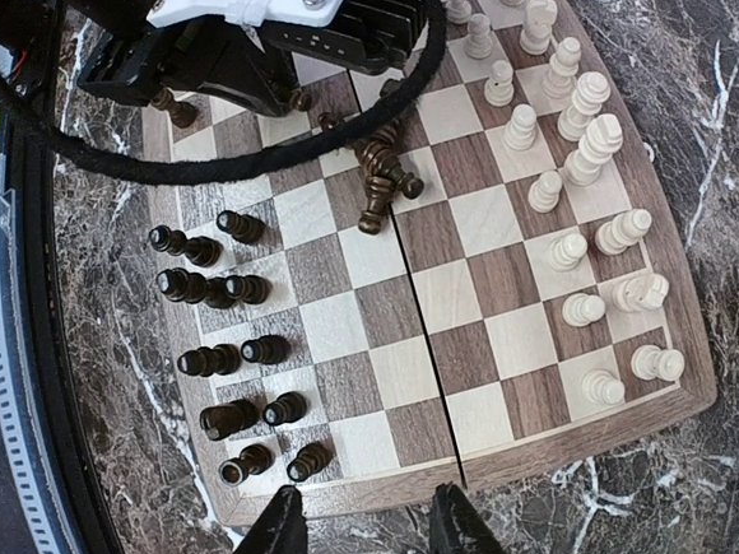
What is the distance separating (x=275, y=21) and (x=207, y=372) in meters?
0.154

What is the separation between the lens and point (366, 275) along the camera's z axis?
21.6 centimetres

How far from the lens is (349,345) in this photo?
0.213 metres

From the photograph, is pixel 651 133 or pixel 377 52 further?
pixel 651 133

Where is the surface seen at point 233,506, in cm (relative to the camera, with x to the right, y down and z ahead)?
(-7.7, 13.0, 21.6)

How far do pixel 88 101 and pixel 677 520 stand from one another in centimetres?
53.8

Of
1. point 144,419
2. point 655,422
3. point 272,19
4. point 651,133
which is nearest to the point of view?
point 272,19

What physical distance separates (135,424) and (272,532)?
0.244 metres

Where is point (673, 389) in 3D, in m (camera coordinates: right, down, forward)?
(0.154, 0.056, 0.179)

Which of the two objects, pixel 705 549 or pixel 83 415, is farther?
pixel 83 415

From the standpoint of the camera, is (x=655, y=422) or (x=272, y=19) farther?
(x=655, y=422)

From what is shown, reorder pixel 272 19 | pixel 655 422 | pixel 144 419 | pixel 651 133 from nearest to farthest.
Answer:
1. pixel 272 19
2. pixel 655 422
3. pixel 651 133
4. pixel 144 419

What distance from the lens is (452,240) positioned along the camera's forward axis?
0.210m

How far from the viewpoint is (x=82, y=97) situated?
0.310 meters

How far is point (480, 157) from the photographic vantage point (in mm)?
212

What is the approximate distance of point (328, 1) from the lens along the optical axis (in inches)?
4.42

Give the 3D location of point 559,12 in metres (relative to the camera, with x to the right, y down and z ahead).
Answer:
(0.115, -0.160, 0.213)

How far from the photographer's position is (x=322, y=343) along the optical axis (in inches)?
8.51

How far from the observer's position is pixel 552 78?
0.196 m

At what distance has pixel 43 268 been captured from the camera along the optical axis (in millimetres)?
295

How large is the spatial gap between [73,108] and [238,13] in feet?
0.991

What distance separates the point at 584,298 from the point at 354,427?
0.413 feet

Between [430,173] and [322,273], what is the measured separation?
0.242 ft
